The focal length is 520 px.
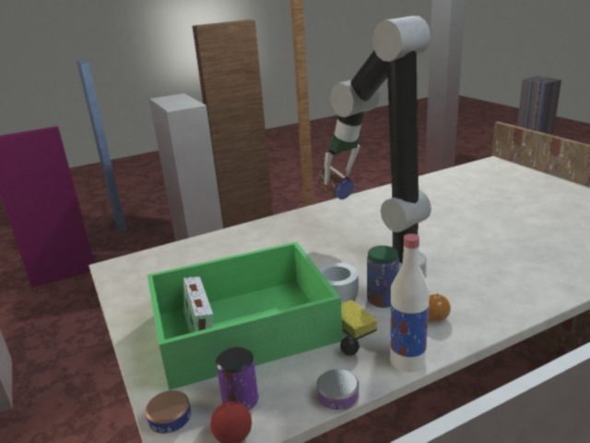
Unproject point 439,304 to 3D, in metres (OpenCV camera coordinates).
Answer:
(0.338, 0.194, 1.222)

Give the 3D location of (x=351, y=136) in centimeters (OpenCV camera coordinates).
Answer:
(16.1, -24.2, 147.7)

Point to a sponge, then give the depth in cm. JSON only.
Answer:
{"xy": [357, 320], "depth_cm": 122.1}

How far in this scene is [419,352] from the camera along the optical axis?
1084 millimetres

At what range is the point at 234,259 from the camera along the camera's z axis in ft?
4.469

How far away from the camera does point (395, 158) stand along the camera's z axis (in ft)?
4.372

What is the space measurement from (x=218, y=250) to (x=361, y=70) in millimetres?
711

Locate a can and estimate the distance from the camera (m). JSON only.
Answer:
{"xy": [337, 389], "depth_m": 1.023}

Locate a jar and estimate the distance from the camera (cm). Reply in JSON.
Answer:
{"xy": [381, 274], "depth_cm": 127.1}

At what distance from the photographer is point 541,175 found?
6.699ft

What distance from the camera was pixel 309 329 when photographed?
1162 millimetres

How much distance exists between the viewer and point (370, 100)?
1.416 m

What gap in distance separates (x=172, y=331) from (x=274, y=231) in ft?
1.903

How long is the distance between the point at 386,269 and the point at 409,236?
10.49 inches

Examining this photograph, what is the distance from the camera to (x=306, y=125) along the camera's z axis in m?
2.503

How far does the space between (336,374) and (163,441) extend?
35.6cm

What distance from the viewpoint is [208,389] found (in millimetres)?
1095

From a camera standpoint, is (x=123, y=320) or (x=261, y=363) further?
(x=123, y=320)

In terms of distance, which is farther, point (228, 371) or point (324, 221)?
point (324, 221)
